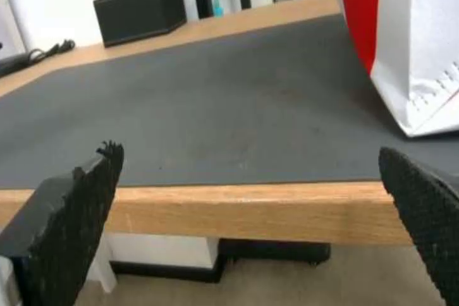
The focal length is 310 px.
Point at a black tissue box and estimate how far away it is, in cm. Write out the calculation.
Position in the image: (141, 9)
Edge pixels: (98, 23), (183, 1)
Apparent size = sqrt((183 - 98)^2 + (23 - 1)^2) = 88 px
Actual size ≈ 22.8 cm
Depth = focal length * actual size / apparent size = 310 * 22.8 / 88 = 80.3 cm
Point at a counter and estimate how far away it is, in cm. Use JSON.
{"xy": [226, 212], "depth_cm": 21.9}
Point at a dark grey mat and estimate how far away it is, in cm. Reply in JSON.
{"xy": [207, 110], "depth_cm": 33.5}
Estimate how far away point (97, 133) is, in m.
0.36
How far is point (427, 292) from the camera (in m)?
1.01
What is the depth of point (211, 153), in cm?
26.6
